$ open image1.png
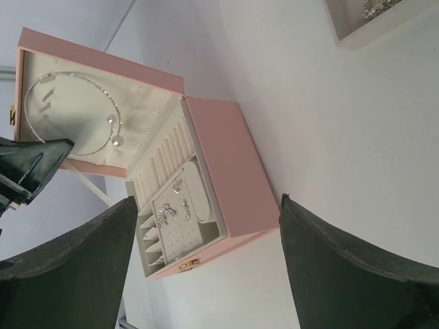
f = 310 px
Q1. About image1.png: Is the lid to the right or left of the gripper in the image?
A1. Left.

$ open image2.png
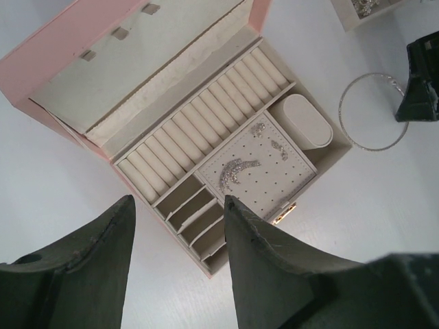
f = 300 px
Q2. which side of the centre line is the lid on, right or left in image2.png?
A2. Right.

